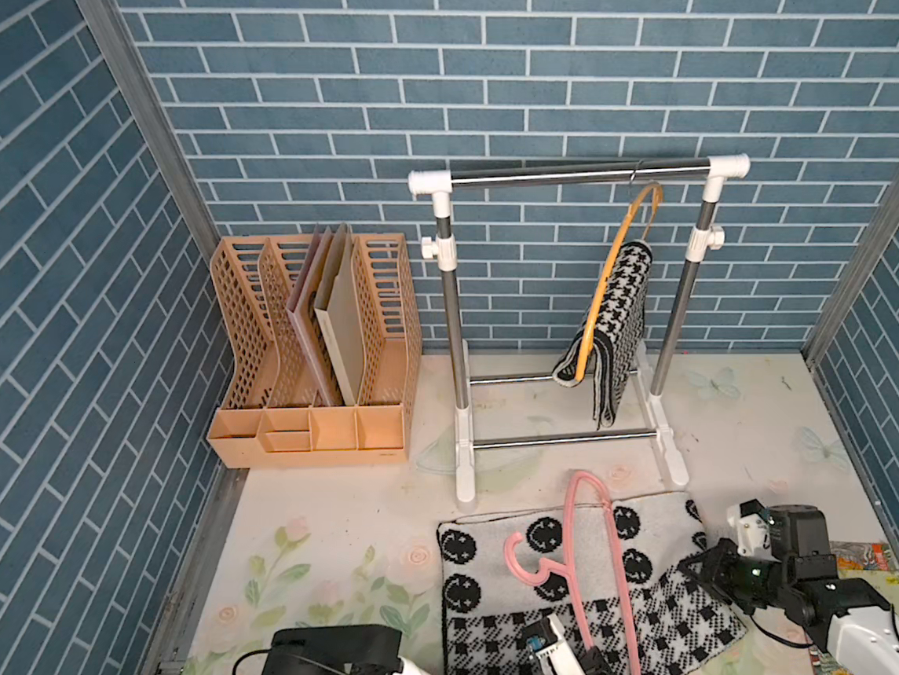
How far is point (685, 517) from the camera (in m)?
0.946
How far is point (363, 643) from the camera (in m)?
0.445
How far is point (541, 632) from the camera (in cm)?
67.4
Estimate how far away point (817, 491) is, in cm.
103.0
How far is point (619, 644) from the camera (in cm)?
83.3
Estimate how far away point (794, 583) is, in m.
0.664
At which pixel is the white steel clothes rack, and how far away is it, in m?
(674, 463), 1.012 m
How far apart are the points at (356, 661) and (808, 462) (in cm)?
92.2
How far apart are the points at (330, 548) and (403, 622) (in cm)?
18.0
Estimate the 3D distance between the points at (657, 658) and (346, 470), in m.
0.608
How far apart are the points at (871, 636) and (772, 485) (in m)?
0.496
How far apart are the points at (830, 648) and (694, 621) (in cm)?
22.4
